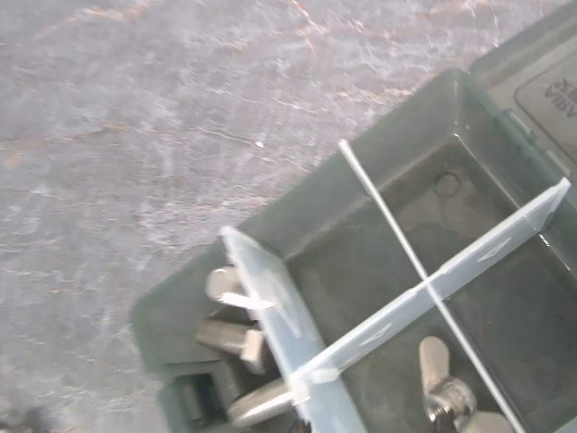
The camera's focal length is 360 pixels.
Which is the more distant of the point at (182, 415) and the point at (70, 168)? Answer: The point at (70, 168)
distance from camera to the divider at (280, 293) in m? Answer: 0.183 m
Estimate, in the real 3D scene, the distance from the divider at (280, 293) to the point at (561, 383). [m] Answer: 0.138 m
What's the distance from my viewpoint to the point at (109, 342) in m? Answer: 0.265 m
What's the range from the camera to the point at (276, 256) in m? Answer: 0.216 m
